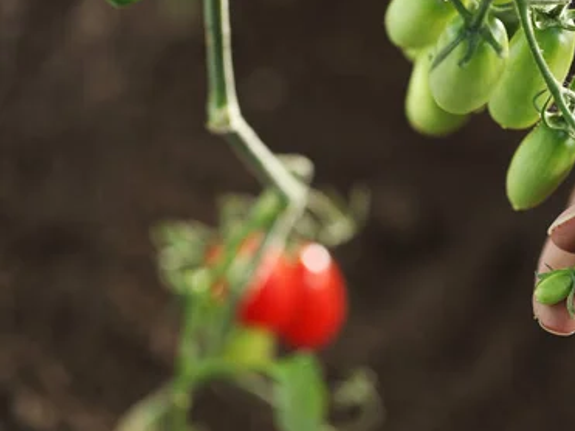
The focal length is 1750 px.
<question>Give me a length estimate for the green cherry tomato at <529, 76>. In centimetres, please. No need to be exact.</question>
<answer>Approx. 3 cm.</answer>
<question>Who is nearer to the camera, the green cherry tomato at <529, 76> or the green leaf at <299, 397>?</question>
<answer>The green cherry tomato.</answer>
